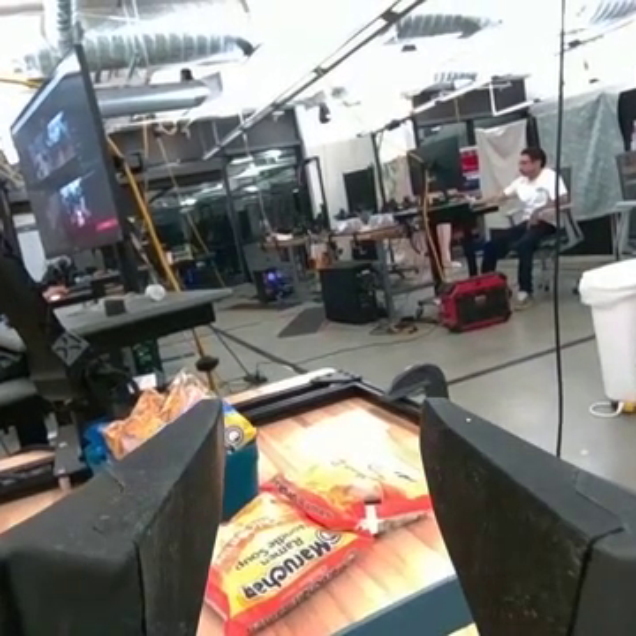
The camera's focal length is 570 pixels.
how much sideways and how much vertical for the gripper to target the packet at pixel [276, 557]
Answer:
The lateral and vertical move bringing the gripper in line with the packet at pixel [276, 557] is 0.4 inches left and 10.0 inches down.
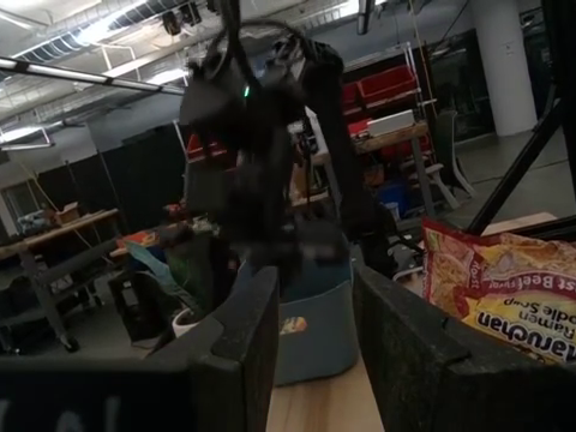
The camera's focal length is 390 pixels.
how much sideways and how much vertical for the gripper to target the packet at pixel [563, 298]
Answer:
The lateral and vertical move bringing the gripper in line with the packet at pixel [563, 298] is 7.9 inches right and 4.0 inches down.
